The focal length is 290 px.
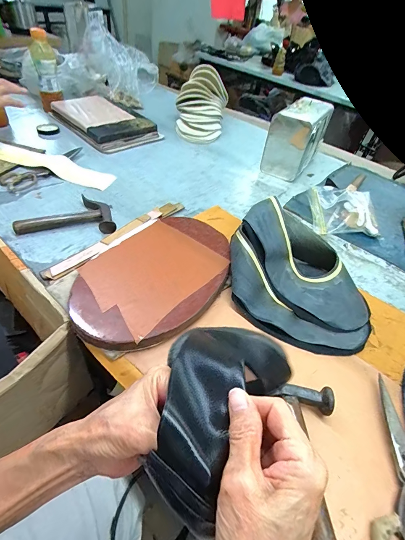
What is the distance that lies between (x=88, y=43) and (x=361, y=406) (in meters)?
1.47

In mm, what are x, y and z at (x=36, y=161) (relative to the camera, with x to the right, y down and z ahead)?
(-408, -268, 701)

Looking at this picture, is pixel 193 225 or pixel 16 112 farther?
pixel 16 112

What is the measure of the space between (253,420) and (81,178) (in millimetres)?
685

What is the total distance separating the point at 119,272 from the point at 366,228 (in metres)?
0.55

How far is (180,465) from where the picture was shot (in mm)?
173

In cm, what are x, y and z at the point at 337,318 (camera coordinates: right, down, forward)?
(21.5, 7.7, 45.6)

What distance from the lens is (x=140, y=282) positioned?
446 millimetres

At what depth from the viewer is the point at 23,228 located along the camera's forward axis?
521 millimetres

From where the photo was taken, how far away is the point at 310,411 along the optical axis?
0.36m

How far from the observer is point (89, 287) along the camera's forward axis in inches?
16.68

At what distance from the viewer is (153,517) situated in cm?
84.4

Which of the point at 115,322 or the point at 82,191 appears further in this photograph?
the point at 82,191

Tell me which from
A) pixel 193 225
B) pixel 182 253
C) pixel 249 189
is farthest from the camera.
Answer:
pixel 249 189

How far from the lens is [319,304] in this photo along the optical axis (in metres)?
0.46

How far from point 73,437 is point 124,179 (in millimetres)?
623

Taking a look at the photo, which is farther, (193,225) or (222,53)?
(222,53)

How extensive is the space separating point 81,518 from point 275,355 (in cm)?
33.5

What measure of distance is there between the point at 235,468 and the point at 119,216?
541mm

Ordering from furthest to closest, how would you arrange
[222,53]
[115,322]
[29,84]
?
1. [222,53]
2. [29,84]
3. [115,322]

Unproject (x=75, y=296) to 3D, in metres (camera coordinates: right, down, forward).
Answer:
(-0.185, 0.038, 0.416)

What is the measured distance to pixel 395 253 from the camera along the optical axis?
0.62 meters

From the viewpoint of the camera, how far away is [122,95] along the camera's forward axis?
1.11 meters
